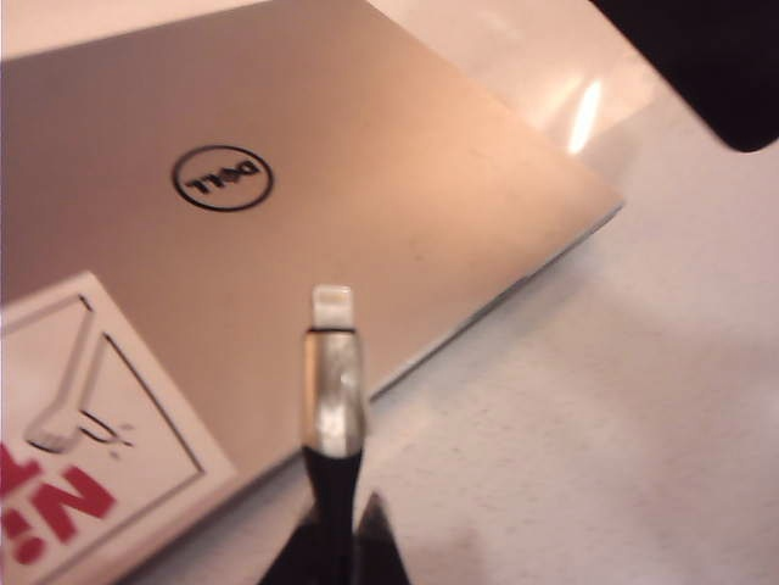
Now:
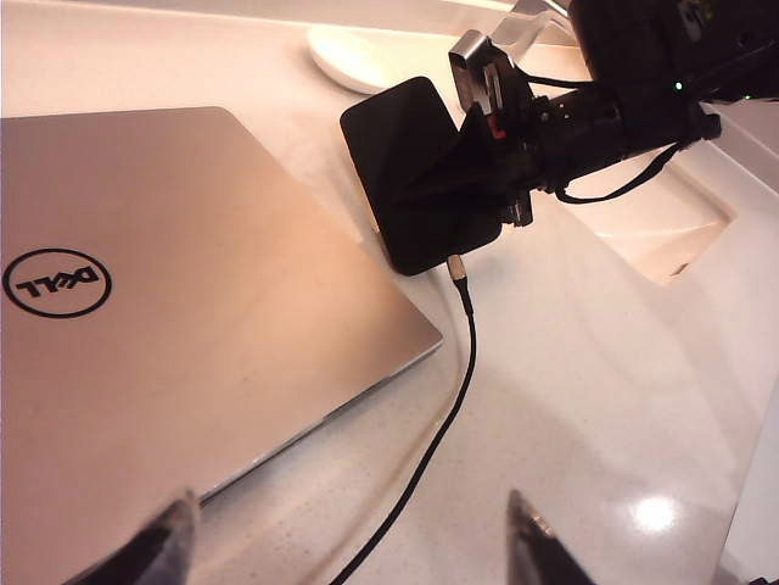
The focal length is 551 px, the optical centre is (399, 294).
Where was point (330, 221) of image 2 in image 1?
[474, 87]
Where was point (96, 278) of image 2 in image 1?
[257, 170]
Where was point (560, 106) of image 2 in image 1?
moved
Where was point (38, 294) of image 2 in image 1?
[207, 190]
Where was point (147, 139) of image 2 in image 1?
[275, 29]
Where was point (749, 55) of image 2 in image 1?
moved
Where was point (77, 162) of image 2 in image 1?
[214, 61]
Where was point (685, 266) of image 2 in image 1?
out of view
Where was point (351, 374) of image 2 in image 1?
[527, 244]
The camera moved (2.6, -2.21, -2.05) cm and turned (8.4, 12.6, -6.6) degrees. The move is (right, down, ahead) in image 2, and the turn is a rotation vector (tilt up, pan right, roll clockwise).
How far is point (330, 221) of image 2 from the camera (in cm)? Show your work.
In image 1: (474, 87)
Lens distortion: small
With the camera's turn undone = (474, 87) rotated by (-8.4, -12.6, 6.6) degrees = (369, 179)
Shift in y = 179 - 221 = -42 px
Pixels from centre = 179 - 294 = -115 px
Depth = (focal length * move down - pixels from centre * move ahead) / shift = (551 * (-2.21) - (-115) * (-2.05)) / (-42) = (-1217.71 - 235.75) / (-42) = -1453.46 / (-42) = 34.6 cm
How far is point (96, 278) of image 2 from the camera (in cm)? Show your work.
In image 1: (257, 170)
Lens distortion: small
With the camera's turn undone = (257, 170) rotated by (-8.4, -12.6, 6.6) degrees = (135, 223)
Shift in y = 223 - 278 = -55 px
Pixels from centre = 223 - 294 = -71 px
Depth = (focal length * move down - pixels from centre * move ahead) / shift = (551 * (-2.21) - (-71) * (-2.05)) / (-55) = (-1217.71 - 145.55) / (-55) = -1363.26 / (-55) = 24.8 cm
